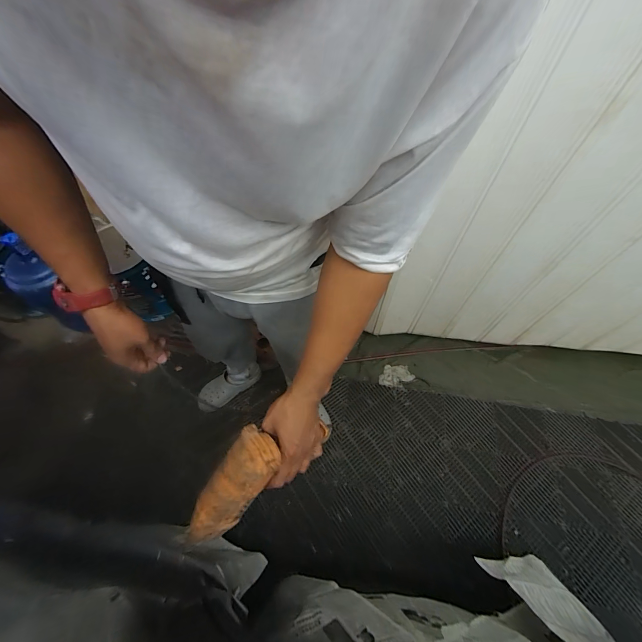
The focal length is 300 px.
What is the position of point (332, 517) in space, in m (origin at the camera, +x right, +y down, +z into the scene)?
(0.039, 0.689, 1.065)

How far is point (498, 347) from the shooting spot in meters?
1.371

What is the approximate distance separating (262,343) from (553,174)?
108.4cm

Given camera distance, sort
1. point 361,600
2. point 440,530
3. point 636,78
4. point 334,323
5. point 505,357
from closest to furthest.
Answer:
point 334,323, point 636,78, point 361,600, point 440,530, point 505,357

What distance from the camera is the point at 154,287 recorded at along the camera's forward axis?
1282 mm

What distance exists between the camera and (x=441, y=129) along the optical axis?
20.6 cm

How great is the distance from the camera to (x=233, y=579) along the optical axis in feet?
2.639

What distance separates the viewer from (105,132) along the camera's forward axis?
213 mm

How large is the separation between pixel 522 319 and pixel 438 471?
25.37 inches

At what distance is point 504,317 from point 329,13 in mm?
1188

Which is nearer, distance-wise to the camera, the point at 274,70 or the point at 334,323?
the point at 274,70

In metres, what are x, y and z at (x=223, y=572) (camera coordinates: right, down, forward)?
(-0.250, 0.645, 0.780)

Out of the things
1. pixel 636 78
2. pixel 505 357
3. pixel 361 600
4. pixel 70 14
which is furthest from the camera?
pixel 505 357

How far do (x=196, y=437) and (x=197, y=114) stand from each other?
1.283m

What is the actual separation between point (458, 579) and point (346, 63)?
1318 mm

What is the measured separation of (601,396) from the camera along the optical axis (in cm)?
128.2

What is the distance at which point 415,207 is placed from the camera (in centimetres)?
28.1

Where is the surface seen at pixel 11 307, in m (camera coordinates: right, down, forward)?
(-1.464, -0.063, 1.440)

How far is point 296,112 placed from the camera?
0.596 ft

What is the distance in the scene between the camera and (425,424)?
1225 millimetres

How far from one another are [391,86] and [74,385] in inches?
62.29

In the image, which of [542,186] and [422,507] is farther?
[422,507]

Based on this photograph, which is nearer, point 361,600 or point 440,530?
point 361,600
